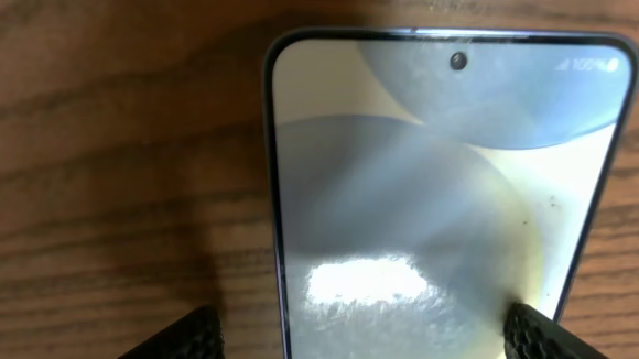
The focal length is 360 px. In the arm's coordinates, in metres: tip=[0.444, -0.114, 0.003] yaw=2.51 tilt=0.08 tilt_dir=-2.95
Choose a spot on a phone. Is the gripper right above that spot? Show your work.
Phone: at (444, 128)
Spot straight below the gripper: (349, 308)
Error right in the image ≈ 0.021 m
Error up in the image ≈ 0.051 m
Image right, in the arm's axes = (cos(yaw), sin(yaw)) = (cos(2.51), sin(2.51)) = (-0.807, 0.590)
Image up, in the arm's axes = (-sin(yaw), cos(yaw)) = (-0.590, -0.807)
Move = error right × image right + error up × image up = 0.021 × (-0.807, 0.590) + 0.051 × (-0.590, -0.807) = (-0.047, -0.029) m
New position = tip + move = (0.444, -0.114) + (-0.047, -0.029) = (0.397, -0.143) m
Distance to move = √((-0.047)² + (-0.029)²) = 0.055 m
Lined up (within 0.02 m)? 0.055 ≥ 0.02, so no
